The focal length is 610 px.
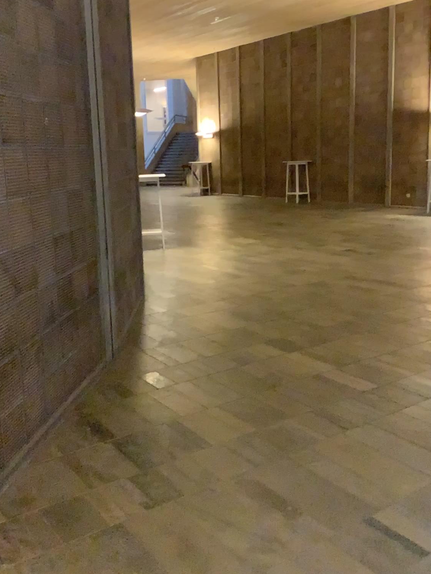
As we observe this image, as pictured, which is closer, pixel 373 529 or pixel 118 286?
pixel 373 529

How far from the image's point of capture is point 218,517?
2610 millimetres

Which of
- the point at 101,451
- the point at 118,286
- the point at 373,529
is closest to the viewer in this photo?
the point at 373,529

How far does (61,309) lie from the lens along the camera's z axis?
358 cm

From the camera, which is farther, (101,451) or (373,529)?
(101,451)

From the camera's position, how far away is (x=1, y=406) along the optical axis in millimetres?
2874

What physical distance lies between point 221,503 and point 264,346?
83.6 inches

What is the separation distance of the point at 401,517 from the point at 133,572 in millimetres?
1107

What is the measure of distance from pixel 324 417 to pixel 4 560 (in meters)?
1.84

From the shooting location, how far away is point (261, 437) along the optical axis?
10.8 ft

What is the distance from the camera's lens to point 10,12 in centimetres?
286

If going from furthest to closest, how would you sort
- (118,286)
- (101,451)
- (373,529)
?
(118,286)
(101,451)
(373,529)

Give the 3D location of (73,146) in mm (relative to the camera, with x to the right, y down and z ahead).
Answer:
(-883, -872, 3732)

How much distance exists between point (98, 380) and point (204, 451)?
1.23 m

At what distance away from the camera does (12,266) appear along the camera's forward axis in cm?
295

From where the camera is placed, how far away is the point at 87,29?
396 cm

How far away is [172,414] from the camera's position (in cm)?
360

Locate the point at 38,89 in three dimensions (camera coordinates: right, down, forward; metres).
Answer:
(-0.94, -1.05, 3.19)

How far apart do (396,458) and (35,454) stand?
1.81 m

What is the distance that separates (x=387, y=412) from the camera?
3.54 metres

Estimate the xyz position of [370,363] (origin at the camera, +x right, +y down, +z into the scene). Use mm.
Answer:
(1092, 539, 4309)

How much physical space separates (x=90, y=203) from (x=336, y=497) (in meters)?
2.42
